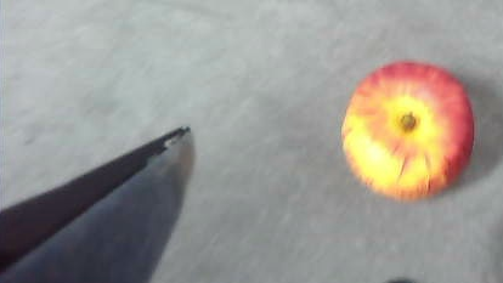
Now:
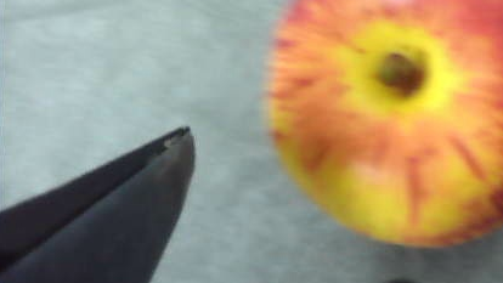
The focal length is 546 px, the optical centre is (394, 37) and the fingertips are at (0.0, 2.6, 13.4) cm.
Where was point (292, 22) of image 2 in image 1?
[370, 85]
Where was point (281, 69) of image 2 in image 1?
[361, 104]
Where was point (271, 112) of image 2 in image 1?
[350, 120]
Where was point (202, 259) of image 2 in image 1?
[246, 180]
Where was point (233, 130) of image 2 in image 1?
[283, 117]
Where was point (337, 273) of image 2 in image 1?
[324, 205]
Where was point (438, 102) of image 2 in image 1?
[421, 138]
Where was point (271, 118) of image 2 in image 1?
[350, 123]
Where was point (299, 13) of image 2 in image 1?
[374, 83]
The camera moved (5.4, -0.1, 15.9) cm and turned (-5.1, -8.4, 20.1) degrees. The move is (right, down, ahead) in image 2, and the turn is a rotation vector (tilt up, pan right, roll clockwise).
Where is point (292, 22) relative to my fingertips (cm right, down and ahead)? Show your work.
In image 1: (370, 85)
Lens distortion: small
With the camera's turn undone = (370, 85) rotated by (5.1, 8.4, -20.1) degrees = (458, 29)
Shift in x = 458 − 292 = 166 px
Pixels from centre = 458 − 394 = 64 px
Depth = (focal length × move right − pixels from centre × move ahead) / shift = (546 × 5.4 − 64 × 15.9) / 166 = (2948.4 − 1017.6) / 166 = 1930.8 / 166 = 11.6 cm
Right of the camera = (x − centre x) × depth / focal length = (292 − 394) × 11.6 / 546 = -2.2 cm
Down from the camera = (y − centre y) × depth / focal length = (22 − 37) × 11.6 / 546 = -0.3 cm
From the fingertips = (right, down, depth) − fingertips = (-2.2, -0.3, 11.6) − (0.0, 2.6, 13.4) = (-2.2, -2.9, -1.8) cm
Would the fingertips close on that exact spot? no
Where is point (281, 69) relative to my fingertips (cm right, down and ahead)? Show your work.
In image 1: (361, 104)
Lens distortion: small
With the camera's turn undone = (361, 104) rotated by (5.1, 8.4, -20.1) degrees = (456, 49)
Shift in x = 456 − 281 = 175 px
Pixels from centre = 456 − 394 = 62 px
Depth = (focal length × move right − pixels from centre × move ahead) / shift = (546 × 5.4 − 62 × 15.9) / 175 = (2948.4 − 985.8) / 175 = 1962.6 / 175 = 11.2 cm
Right of the camera = (x − centre x) × depth / focal length = (281 − 394) × 11.2 / 546 = -2.3 cm
Down from the camera = (y − centre y) × depth / focal length = (69 − 37) × 11.2 / 546 = 0.7 cm
From the fingertips = (right, down, depth) − fingertips = (-2.3, 0.7, 11.2) − (0.0, 2.6, 13.4) = (-2.3, -1.9, -2.2) cm
Would the fingertips close on that exact spot? no
